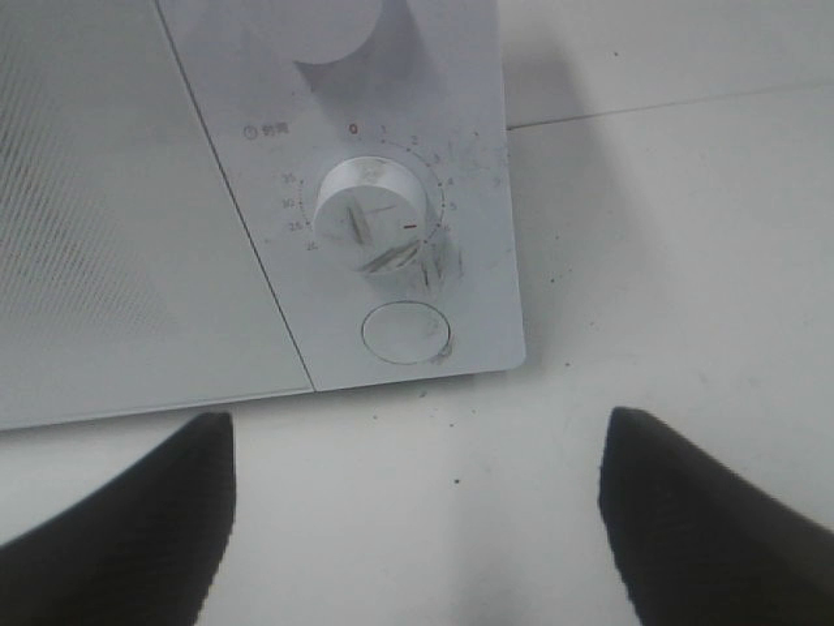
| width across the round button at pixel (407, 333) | 4 cm |
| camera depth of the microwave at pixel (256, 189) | 22 cm |
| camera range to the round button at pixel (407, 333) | 26 cm |
